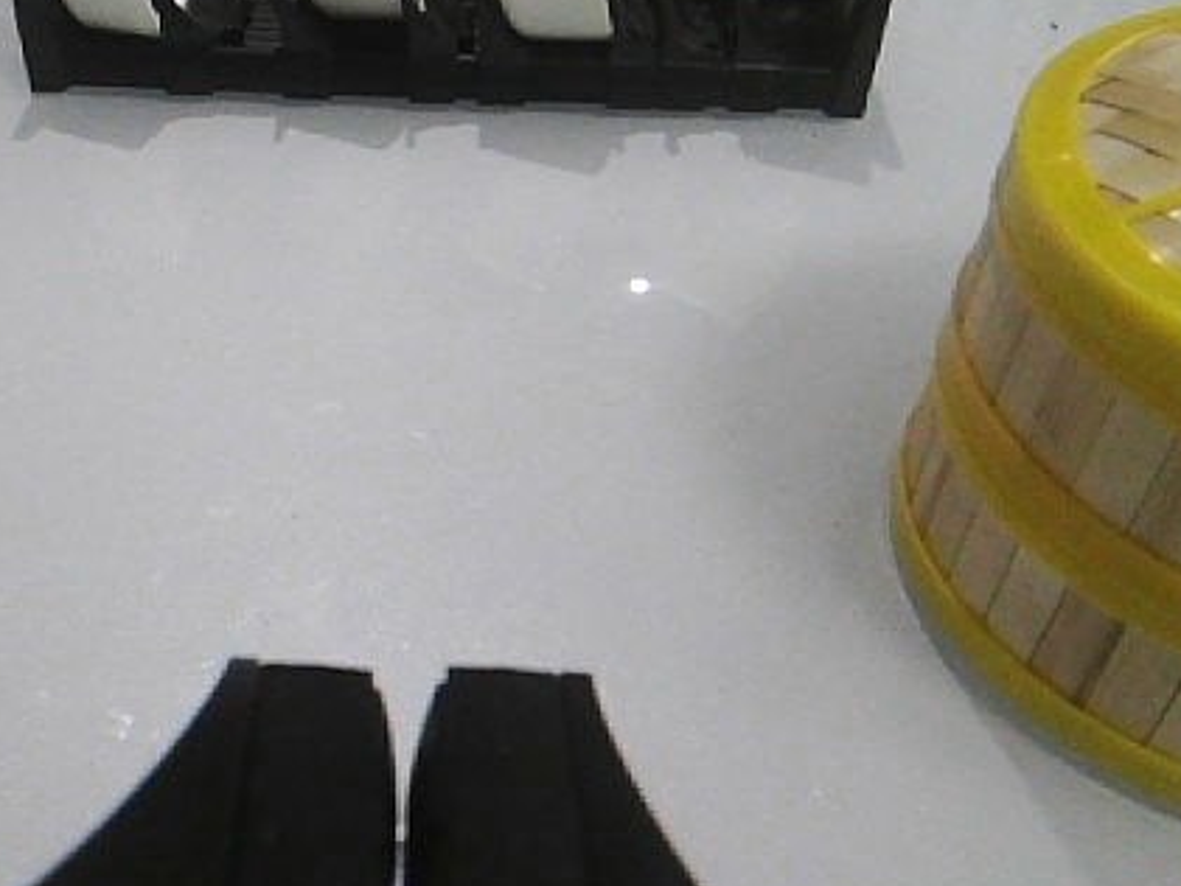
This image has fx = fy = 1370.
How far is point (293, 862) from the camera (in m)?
0.089
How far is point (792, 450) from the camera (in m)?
0.493
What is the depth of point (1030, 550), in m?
0.383
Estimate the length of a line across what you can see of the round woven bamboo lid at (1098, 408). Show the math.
Actual span ≈ 21.1 cm
Endpoints: (1098, 35), (1098, 758)
Span in pixels = 758 − 35 = 723 px
